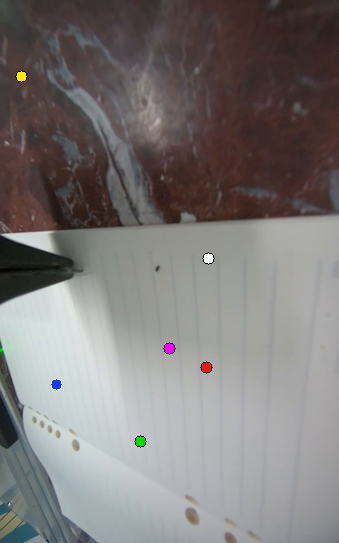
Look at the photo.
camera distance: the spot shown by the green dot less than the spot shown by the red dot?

nope

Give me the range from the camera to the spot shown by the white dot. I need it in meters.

Around 0.065 m.

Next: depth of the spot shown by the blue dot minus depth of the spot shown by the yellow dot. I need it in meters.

The spot shown by the blue dot is 0.054 m farther back.

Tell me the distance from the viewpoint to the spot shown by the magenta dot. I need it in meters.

That's 0.082 m.

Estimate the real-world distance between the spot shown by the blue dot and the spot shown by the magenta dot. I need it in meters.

Looks like 0.102 m.

